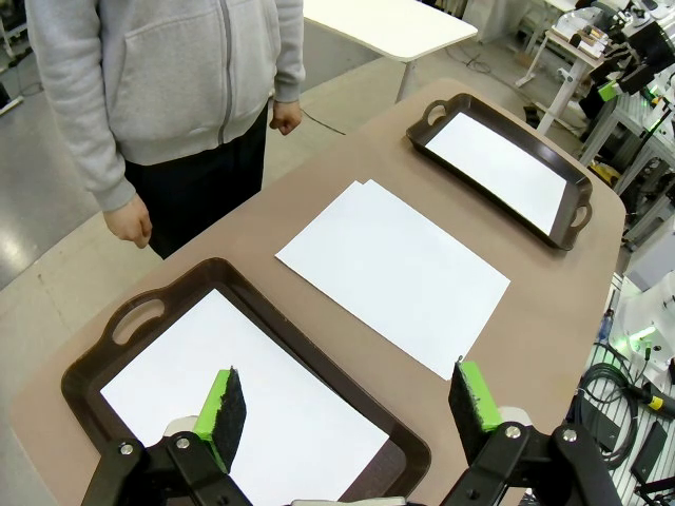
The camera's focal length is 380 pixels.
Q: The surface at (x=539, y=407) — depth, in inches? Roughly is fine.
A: 19
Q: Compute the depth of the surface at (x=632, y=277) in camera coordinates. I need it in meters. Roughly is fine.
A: 1.74
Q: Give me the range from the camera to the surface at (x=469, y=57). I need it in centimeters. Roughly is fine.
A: 302
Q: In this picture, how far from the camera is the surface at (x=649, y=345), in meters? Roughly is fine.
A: 0.66
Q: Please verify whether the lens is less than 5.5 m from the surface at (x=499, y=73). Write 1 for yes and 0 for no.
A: 1
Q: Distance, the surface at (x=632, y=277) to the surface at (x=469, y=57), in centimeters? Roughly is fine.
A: 238
